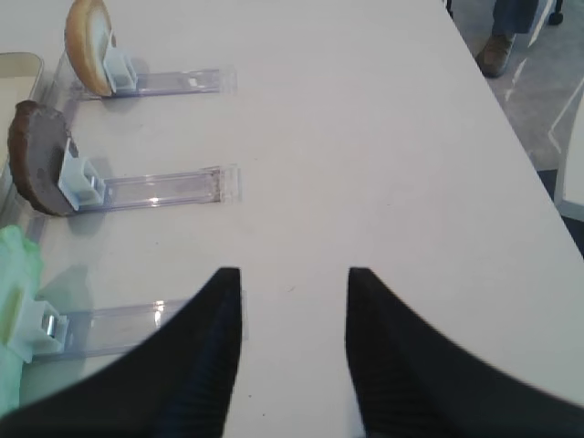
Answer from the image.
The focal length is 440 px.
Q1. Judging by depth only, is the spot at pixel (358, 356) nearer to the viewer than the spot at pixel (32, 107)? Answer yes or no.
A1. yes

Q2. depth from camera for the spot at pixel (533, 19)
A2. ~174.7 cm

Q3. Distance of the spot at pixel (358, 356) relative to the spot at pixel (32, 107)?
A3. ~32.8 cm

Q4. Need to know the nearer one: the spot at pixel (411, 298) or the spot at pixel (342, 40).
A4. the spot at pixel (411, 298)

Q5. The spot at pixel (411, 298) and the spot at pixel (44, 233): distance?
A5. ~30.4 cm

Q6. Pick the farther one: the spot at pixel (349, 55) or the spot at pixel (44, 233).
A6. the spot at pixel (349, 55)

